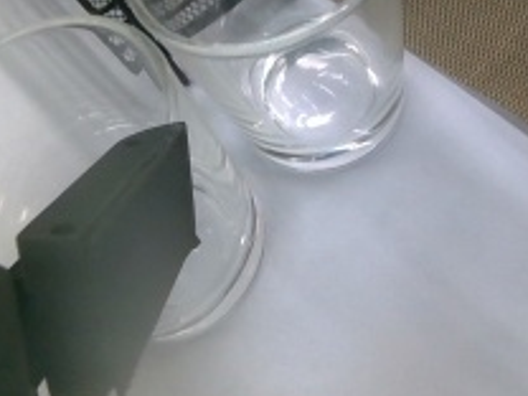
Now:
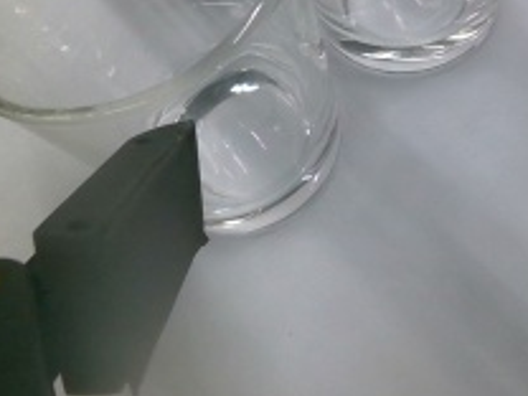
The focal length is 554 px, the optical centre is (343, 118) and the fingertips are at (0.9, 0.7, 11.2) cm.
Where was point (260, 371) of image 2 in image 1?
out of view
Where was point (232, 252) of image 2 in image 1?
[172, 356]
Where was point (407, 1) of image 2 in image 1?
[322, 94]
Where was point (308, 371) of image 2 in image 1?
out of view
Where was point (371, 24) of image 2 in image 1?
[289, 125]
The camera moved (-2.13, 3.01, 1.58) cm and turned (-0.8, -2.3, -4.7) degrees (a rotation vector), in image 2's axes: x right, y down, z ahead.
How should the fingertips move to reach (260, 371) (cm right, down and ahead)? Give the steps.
Same point in image 1: out of view, so can't triangulate
Depth by eye ~ 14.9 cm
Right of the camera = (x - centre x) * depth / focal length = (260 - 343) * 14.9 / 554 = -2.2 cm
Down from the camera = (y - centre y) * depth / focal length = (371 - 118) * 14.9 / 554 = 6.8 cm
From the fingertips = (right, down, depth) - fingertips = (-2.2, 6.8, 14.9) - (0.9, 0.7, 11.2) = (-3.1, 6.1, 3.7) cm
Between the fingers? no
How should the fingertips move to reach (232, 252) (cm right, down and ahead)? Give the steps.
Same point in image 1: (172, 356)
Lens distortion: small
Corrected for the turn = (172, 356) rotated by (0.8, 2.3, 4.7) degrees = (179, 330)
Shift in y = 330 - 252 = 78 px
Pixels from centre = 330 - 118 = 212 px
Depth = (focal length * move down - pixels from centre * move ahead) / shift = (554 * 3.01 - 212 * 1.58) / 78 = (1667.54 - 334.96) / 78 = 1332.58 / 78 = 17.1 cm
Right of the camera = (x - centre x) * depth / focal length = (232 - 343) * 17.1 / 554 = -3.4 cm
Down from the camera = (y - centre y) * depth / focal length = (252 - 118) * 17.1 / 554 = 4.1 cm
From the fingertips = (right, down, depth) - fingertips = (-3.4, 4.1, 17.1) - (0.9, 0.7, 11.2) = (-4.3, 3.4, 5.9) cm
Between the fingers? no
